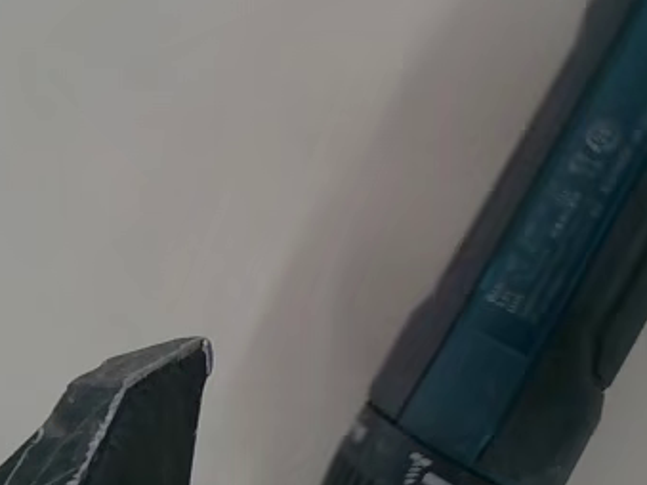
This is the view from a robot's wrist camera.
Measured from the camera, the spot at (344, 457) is 12.2 centimetres away.
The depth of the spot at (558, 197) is 11.4 centimetres.
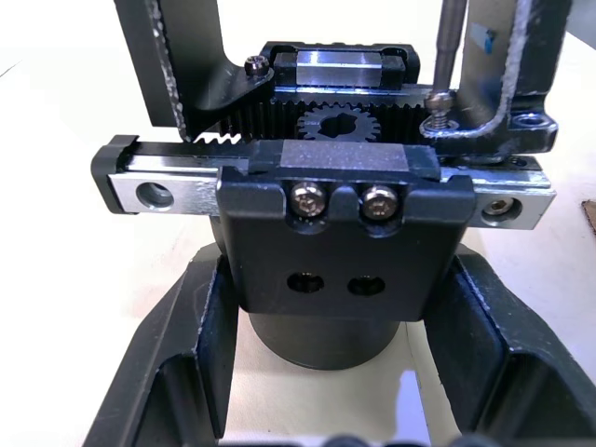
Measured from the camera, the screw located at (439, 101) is 6.7 centimetres away.
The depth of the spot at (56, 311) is 11.3 centimetres.
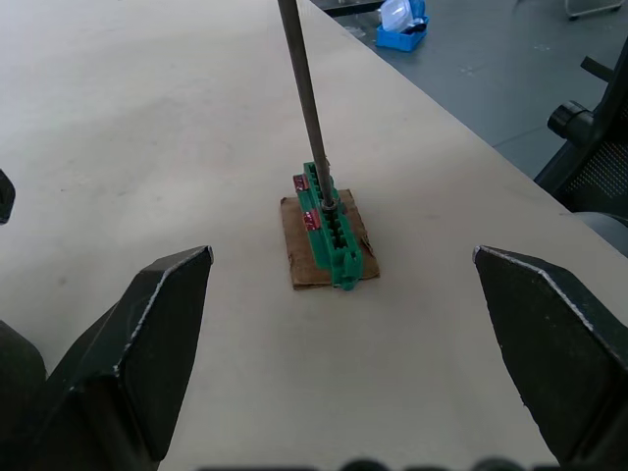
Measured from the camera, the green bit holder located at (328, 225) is 11.9 centimetres away.
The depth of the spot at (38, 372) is 10.4 centimetres.
